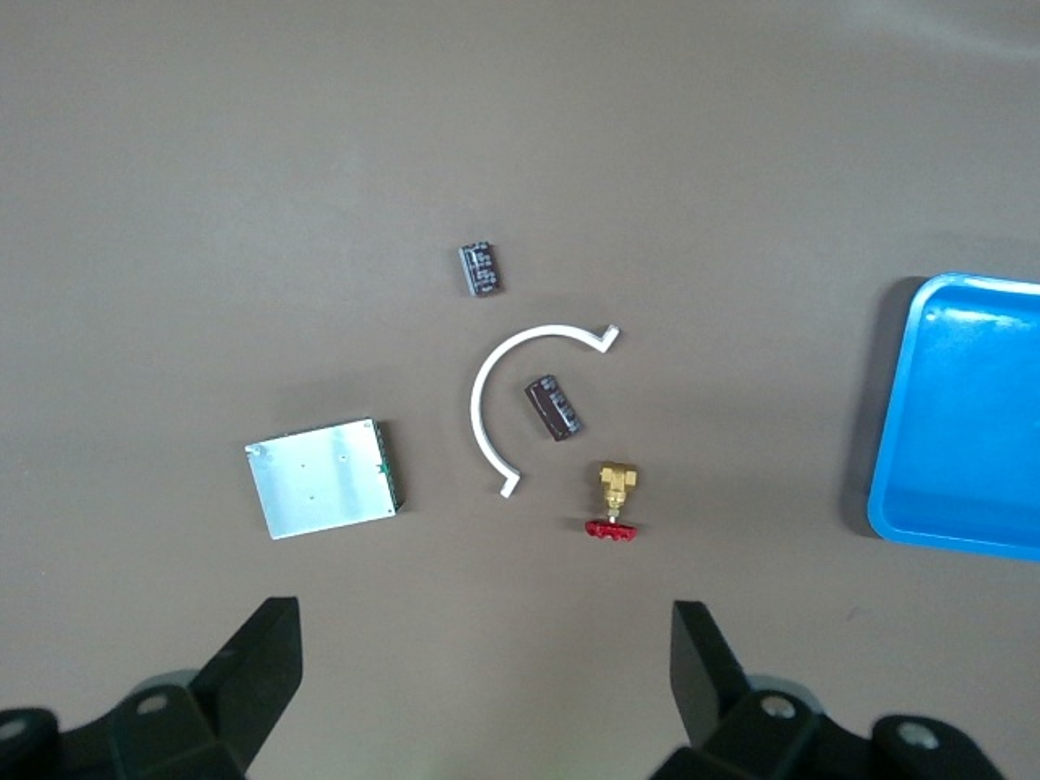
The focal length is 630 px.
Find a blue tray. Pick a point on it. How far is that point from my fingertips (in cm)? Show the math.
Where the fingertips would meet: at (485, 635), depth ≈ 16.4 cm
Blue tray: at (910, 423), depth ≈ 62.7 cm
Ahead = object depth - fingertip depth = 62.7 - 16.4 = 46.3 cm
Right of the fingertips ≈ 39.7 cm
Down from the fingertips ≈ -3.6 cm
Distance = √(ahead² + right² + down²) = √(46.3² + 39.7² + (-3.6)²) = 61.1 cm
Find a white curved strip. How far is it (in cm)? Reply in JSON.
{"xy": [478, 403], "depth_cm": 62.8}
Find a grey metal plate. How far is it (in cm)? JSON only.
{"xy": [325, 478], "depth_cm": 61.5}
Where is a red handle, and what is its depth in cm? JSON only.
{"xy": [611, 530], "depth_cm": 61.9}
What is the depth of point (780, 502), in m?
0.645
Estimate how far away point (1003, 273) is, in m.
0.608
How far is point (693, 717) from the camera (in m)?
0.128
